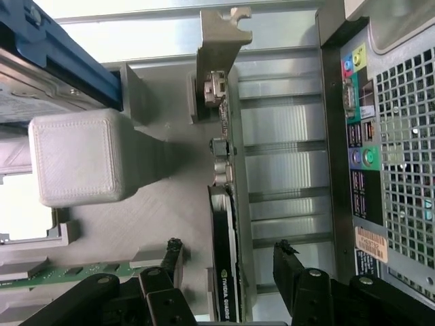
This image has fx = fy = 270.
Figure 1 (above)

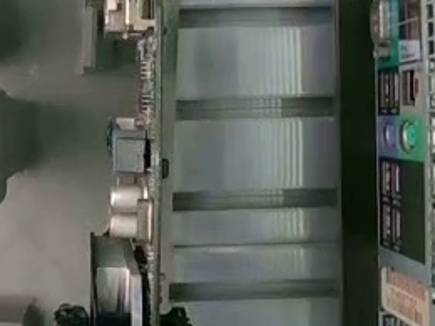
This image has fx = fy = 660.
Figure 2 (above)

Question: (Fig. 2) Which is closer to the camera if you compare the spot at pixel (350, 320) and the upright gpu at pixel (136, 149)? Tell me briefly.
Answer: the upright gpu at pixel (136, 149)

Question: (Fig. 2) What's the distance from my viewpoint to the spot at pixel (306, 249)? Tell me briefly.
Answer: 301mm, roughly.

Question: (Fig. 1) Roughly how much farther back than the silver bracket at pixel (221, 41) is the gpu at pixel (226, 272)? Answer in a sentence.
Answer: My estimate is 47mm.

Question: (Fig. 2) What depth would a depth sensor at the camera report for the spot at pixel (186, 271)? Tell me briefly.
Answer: About 293mm.

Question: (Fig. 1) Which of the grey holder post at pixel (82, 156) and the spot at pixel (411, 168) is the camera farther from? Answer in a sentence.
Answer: The spot at pixel (411, 168) is the more distant one.

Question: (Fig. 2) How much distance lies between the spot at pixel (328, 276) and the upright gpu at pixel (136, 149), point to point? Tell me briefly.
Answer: 173mm or so.

